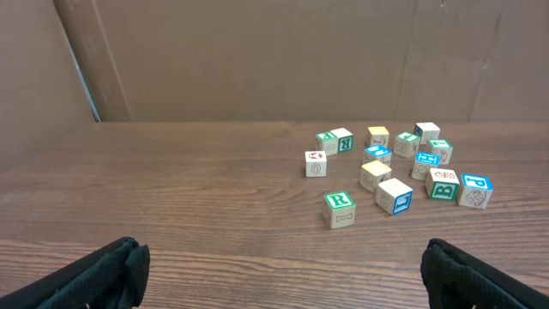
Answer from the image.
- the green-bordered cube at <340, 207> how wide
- 4.0 cm.
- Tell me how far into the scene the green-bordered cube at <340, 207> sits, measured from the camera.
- 32.0 cm.
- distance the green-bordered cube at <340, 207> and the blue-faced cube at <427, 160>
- 17.0 cm.
